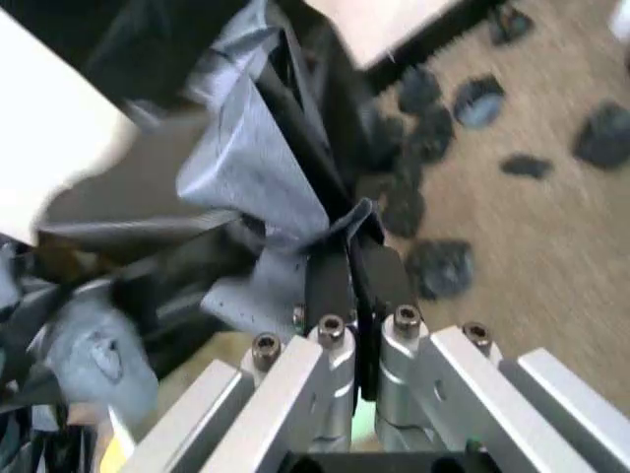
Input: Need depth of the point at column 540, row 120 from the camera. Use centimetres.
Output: 42.0cm
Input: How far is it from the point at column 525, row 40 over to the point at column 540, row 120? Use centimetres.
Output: 10.9cm
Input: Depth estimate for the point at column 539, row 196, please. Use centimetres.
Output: 39.5cm
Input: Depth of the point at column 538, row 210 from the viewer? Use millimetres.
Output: 392mm
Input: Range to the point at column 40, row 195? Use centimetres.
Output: 59.3cm
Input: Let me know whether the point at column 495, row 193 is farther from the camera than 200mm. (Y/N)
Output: Y
